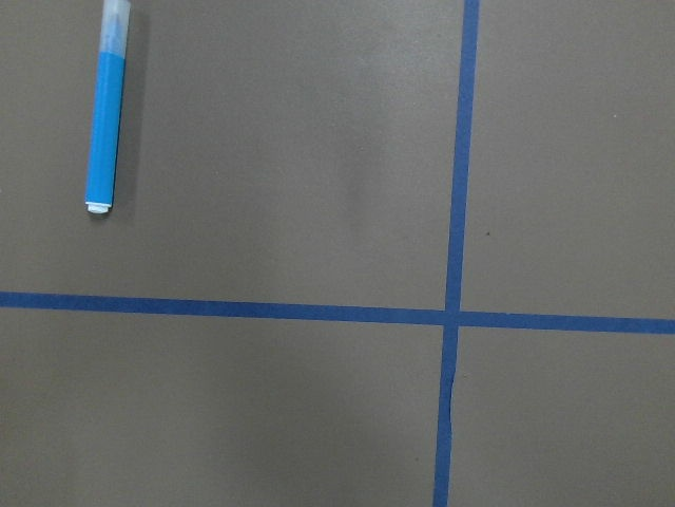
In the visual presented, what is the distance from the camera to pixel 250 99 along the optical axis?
314mm

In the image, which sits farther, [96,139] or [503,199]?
[503,199]

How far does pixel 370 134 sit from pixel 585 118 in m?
0.14

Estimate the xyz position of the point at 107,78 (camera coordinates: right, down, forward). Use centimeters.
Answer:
(-14.2, -10.6, 29.8)

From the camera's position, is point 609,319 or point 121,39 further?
point 609,319

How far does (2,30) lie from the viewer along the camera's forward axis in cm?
30.6

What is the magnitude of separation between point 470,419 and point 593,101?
22.6 cm

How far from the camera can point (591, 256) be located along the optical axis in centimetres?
32.5

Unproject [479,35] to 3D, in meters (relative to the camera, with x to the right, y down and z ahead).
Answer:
(0.093, -0.142, 0.318)

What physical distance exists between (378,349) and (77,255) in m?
0.20

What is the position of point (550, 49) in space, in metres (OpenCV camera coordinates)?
(0.140, -0.133, 0.320)

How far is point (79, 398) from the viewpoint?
0.32 m

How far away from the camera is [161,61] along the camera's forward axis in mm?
311

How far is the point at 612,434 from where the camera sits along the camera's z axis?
1.078ft

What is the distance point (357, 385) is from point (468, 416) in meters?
0.08

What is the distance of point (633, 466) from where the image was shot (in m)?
0.33

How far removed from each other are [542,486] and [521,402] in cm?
5.9

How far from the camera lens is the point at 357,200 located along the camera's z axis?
12.54 inches

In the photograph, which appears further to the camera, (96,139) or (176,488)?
(176,488)

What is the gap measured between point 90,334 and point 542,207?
1.009 feet

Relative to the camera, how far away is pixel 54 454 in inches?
12.44
